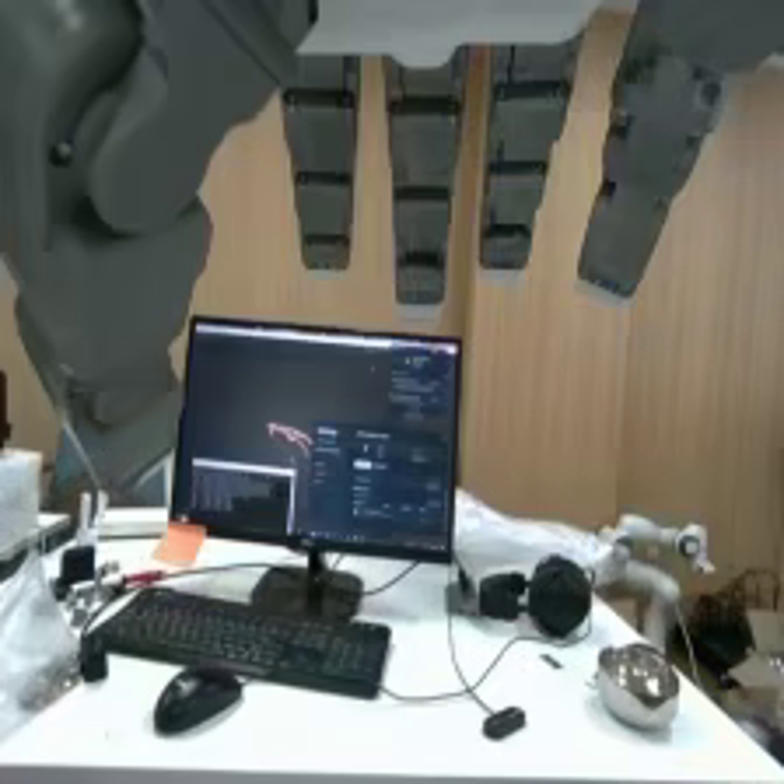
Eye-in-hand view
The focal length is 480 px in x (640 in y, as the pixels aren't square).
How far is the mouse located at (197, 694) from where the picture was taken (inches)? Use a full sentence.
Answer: The mouse located at (197, 694) lies at roughly 22.9 in from the camera.
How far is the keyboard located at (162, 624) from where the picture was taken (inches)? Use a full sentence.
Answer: The keyboard located at (162, 624) lies at roughly 28.8 in from the camera.
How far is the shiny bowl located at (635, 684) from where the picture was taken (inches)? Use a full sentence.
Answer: The shiny bowl located at (635, 684) lies at roughly 24.8 in from the camera.
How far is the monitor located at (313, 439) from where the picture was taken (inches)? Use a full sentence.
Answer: The monitor located at (313, 439) lies at roughly 36.7 in from the camera.
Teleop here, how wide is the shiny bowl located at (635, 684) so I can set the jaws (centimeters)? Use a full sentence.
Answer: To grasp the shiny bowl located at (635, 684), the gripper must open about 9.6 cm.
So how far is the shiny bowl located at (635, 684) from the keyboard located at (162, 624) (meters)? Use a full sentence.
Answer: The real-world distance between the shiny bowl located at (635, 684) and the keyboard located at (162, 624) is approximately 0.683 m.
